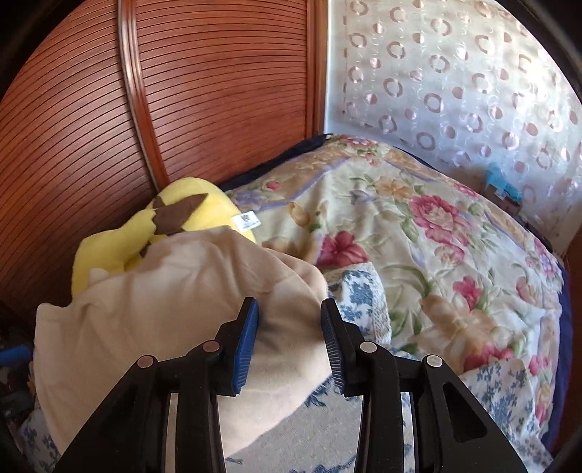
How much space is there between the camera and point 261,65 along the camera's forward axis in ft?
2.047

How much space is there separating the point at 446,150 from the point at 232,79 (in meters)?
1.323

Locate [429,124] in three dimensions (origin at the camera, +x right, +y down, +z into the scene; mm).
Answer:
(906, -800, 1097)

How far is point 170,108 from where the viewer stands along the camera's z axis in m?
0.492

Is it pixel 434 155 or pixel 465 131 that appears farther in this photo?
pixel 434 155

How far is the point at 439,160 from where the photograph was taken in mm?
1190

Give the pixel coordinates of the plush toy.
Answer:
(109, 247)

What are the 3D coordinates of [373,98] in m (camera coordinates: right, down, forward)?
(0.584, -1.036, 1.239)

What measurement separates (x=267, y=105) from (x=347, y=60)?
0.981 metres

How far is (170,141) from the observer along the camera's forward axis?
557 millimetres

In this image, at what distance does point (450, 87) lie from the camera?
836 mm

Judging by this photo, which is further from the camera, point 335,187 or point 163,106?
point 335,187

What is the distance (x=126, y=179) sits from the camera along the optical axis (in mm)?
500

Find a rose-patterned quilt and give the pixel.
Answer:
[418,236]

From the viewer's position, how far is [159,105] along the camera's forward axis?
0.461 meters

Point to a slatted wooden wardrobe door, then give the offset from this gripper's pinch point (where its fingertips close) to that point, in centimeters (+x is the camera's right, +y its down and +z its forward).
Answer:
(182, 90), offset (-30.7, -49.3, 35.6)

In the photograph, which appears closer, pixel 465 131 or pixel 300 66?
pixel 300 66

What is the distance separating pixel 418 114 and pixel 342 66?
0.630 m

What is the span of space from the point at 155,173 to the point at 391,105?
145.4 cm

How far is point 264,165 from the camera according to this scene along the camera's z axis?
2.908 ft
